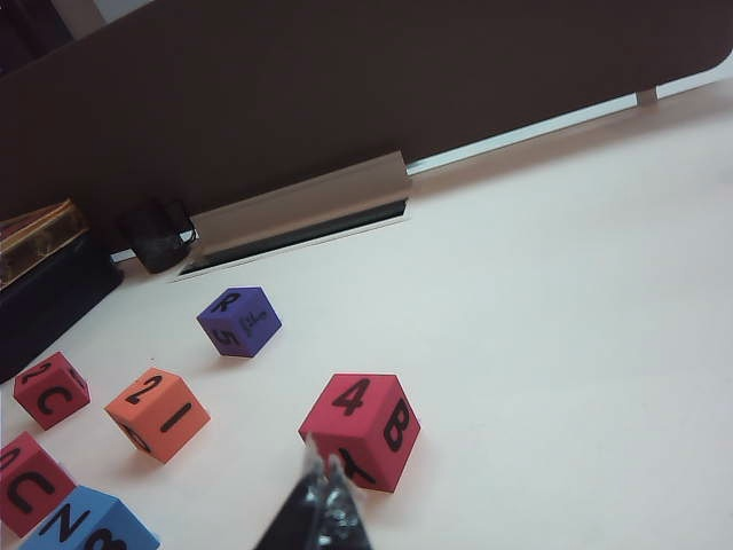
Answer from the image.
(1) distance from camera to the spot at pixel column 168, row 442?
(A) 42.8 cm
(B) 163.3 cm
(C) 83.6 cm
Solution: (A)
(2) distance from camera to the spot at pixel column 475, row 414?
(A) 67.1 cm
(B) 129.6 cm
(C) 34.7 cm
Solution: (C)
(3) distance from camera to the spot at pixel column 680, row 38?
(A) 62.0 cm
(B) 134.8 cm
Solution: (A)
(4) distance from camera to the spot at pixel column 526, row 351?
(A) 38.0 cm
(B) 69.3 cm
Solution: (A)
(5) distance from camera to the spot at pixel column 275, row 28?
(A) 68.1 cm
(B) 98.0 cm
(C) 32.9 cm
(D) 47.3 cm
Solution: (A)
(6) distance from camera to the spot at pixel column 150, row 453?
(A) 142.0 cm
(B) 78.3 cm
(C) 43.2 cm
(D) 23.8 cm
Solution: (C)
